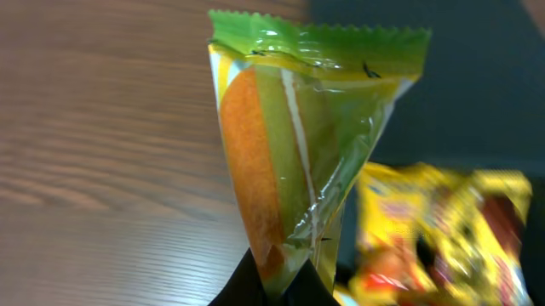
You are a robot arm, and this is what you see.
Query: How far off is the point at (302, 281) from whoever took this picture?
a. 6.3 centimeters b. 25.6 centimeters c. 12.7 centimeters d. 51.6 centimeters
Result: a
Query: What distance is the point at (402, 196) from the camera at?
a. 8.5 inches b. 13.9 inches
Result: a
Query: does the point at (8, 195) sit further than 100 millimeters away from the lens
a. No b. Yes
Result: b
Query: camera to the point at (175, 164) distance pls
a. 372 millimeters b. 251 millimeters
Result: b
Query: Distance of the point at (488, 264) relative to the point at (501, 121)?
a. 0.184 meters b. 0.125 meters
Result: b
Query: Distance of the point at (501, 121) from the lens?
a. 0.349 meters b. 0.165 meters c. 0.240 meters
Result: c
